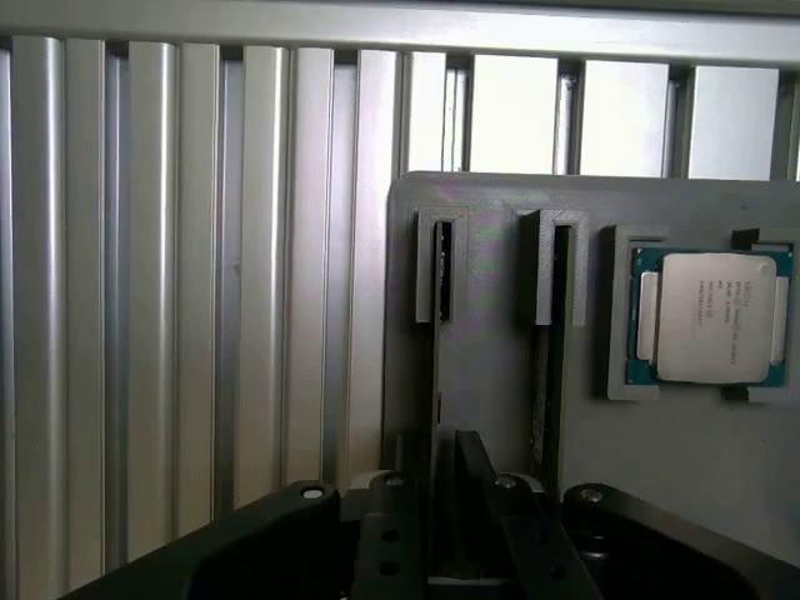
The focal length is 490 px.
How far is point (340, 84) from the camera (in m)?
0.176
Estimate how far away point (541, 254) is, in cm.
14.9
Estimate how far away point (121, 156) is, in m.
0.177
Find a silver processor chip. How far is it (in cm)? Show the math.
Pixel: (718, 294)
Edge pixels: (712, 382), (720, 252)
Span in pixels = sqrt((720 - 712)^2 + (382 - 252)^2) = 130 px
Real span ≈ 4.2 cm
Distance = focal length * real span / span in pixels = 490 * 4.2 / 130 = 15.8 cm
